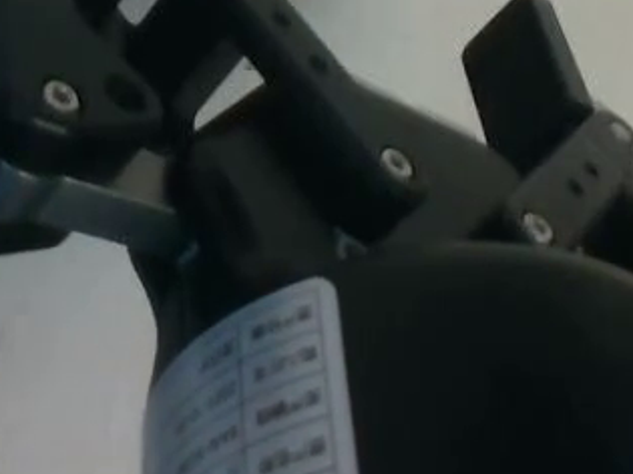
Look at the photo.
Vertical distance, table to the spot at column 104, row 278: 0.000 meters
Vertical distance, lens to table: 0.249 meters
